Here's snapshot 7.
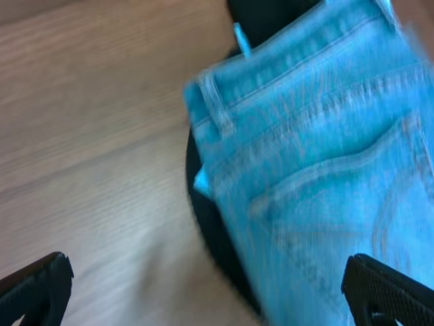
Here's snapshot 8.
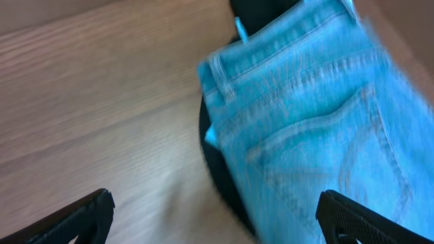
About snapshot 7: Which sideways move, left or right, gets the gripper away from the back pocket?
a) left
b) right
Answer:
a
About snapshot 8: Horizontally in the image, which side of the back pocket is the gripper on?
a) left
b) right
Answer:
a
